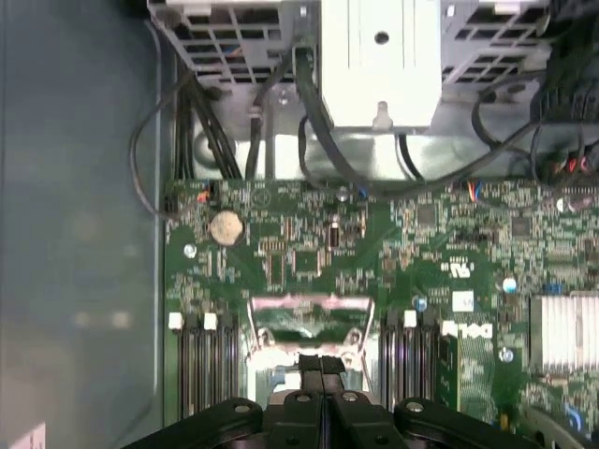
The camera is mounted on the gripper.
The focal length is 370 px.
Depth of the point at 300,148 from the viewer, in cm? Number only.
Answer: 23.4
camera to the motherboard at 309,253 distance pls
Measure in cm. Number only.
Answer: 23.1
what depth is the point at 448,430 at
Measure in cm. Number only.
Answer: 9.7
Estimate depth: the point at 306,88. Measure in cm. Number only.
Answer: 16.0
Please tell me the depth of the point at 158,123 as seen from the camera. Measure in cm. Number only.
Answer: 22.8
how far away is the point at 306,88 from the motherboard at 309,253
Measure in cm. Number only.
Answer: 10.5
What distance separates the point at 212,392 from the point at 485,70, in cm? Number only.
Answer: 25.5
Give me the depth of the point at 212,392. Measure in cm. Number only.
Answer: 22.9
